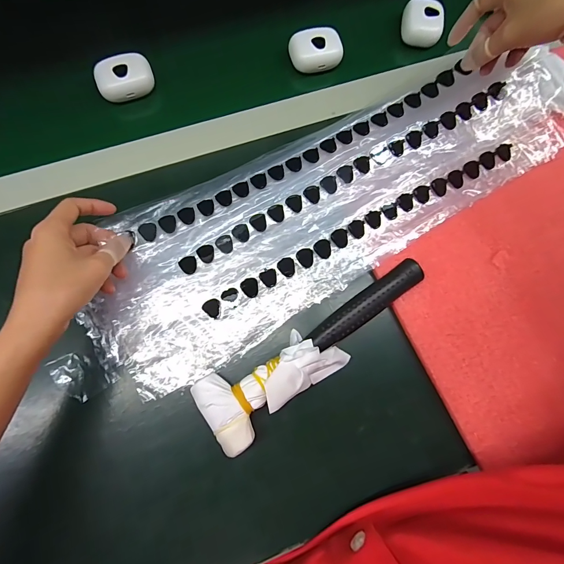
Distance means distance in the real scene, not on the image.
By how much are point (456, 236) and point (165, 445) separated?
12.59 inches

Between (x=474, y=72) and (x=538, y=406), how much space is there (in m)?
0.31

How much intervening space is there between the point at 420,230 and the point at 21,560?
0.41 meters

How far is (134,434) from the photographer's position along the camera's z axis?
0.926ft

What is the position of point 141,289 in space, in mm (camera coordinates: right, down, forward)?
(-126, 5, 297)

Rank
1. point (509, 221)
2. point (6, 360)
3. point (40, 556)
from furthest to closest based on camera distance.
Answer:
point (509, 221), point (40, 556), point (6, 360)

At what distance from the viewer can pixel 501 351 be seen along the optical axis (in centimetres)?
30.5

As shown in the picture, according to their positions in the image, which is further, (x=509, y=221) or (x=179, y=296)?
(x=509, y=221)

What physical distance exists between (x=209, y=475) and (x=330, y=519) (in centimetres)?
9.9

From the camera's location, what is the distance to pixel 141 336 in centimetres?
29.0

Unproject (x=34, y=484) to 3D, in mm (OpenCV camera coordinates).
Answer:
(-192, 155, 266)

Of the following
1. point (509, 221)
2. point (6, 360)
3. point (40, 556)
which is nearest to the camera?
point (6, 360)

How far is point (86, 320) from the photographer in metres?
0.29

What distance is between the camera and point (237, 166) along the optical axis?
338mm

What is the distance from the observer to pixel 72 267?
0.23 metres

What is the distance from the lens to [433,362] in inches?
11.80

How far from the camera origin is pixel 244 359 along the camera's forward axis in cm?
29.9

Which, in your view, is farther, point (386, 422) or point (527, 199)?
point (527, 199)

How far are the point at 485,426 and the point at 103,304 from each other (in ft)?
1.11

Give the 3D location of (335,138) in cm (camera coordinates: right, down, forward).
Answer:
(5.3, -14.5, 33.0)

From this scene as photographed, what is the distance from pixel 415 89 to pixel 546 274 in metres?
0.22

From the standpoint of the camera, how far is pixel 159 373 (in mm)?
289
